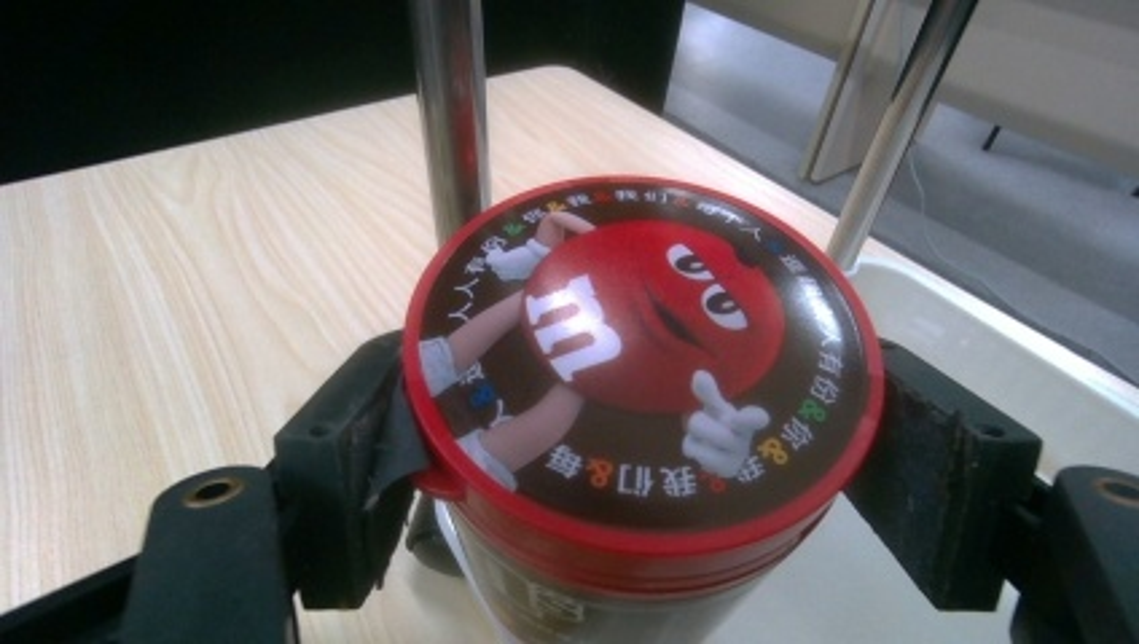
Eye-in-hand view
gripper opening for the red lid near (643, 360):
6.2 cm
